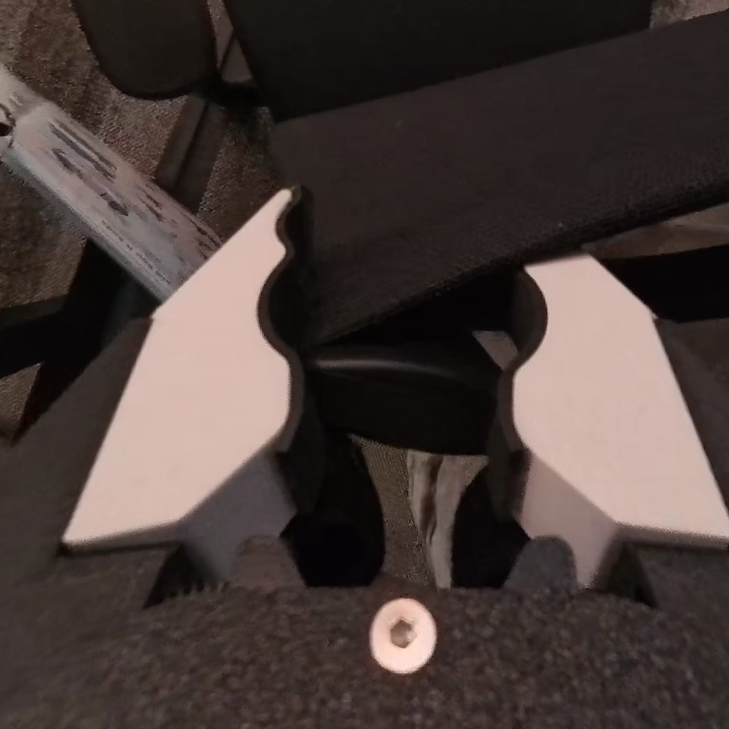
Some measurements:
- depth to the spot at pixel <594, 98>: 14 centimeters
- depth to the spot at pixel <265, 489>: 7 centimeters
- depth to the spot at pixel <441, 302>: 12 centimeters
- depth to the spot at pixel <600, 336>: 9 centimeters
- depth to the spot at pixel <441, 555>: 25 centimeters
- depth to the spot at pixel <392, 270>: 12 centimeters
